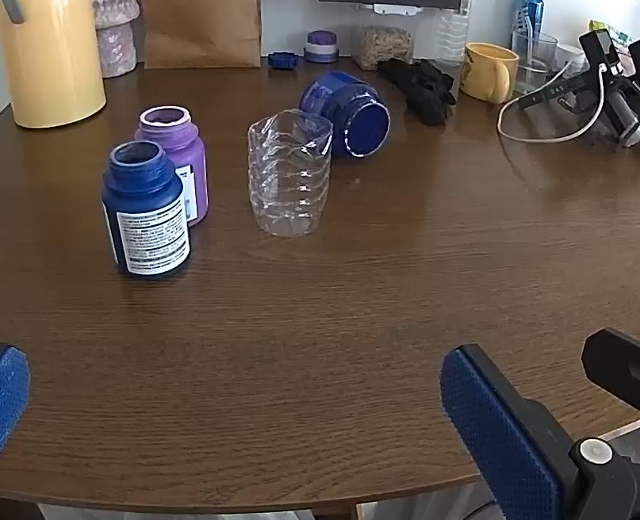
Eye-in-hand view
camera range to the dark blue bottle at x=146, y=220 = 32.9 centimeters
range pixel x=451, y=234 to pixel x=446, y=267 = 5.0 centimeters
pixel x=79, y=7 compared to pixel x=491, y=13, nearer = Pixel x=79, y=7
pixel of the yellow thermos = x=47, y=18
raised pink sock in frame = No
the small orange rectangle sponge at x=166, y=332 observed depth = Not found
